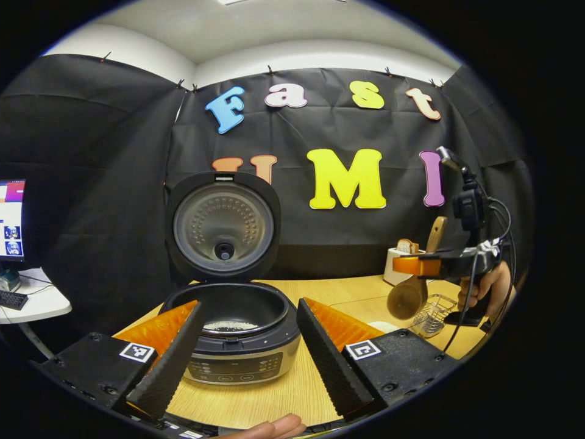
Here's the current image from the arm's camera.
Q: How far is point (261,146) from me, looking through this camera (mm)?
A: 832
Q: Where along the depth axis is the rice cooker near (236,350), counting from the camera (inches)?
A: 6.0
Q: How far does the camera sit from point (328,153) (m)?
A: 0.789
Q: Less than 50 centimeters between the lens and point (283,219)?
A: No.
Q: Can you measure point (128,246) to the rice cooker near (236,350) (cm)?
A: 81.9
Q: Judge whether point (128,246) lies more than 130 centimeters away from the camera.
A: No.
